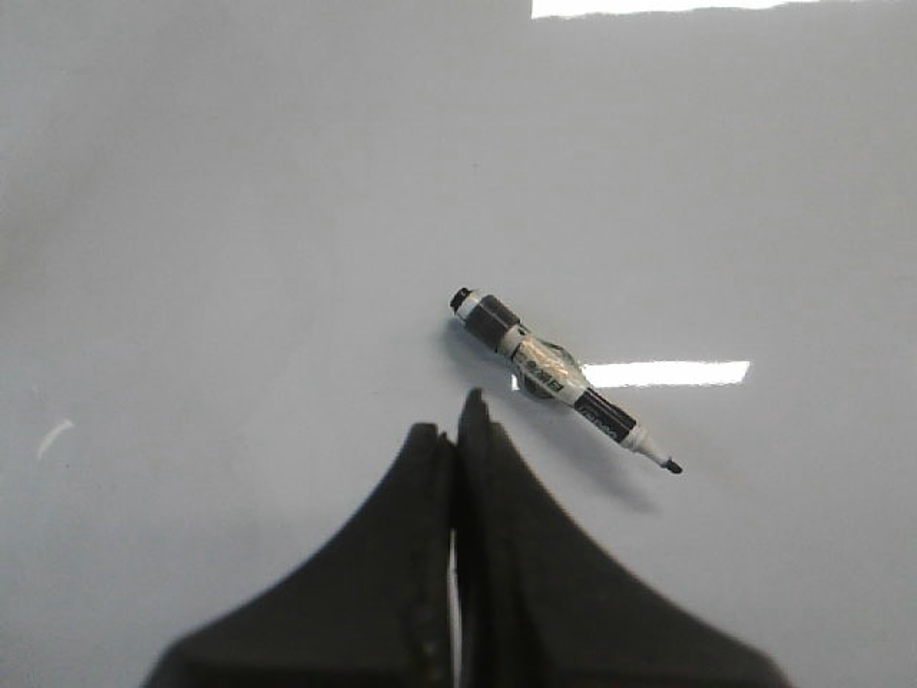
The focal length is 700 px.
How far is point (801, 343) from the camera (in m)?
0.368
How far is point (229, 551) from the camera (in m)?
0.353
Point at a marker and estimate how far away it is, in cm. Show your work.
Location: (549, 371)
Endpoints: (453, 300), (681, 470)
Apparent span = sqrt((681 - 453)^2 + (470 - 300)^2) = 284 px
Real span ≈ 13.7 cm
Distance from the camera = focal length * real span / apparent span = 700 * 13.7 / 284 = 33.8 cm
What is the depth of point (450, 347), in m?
0.371
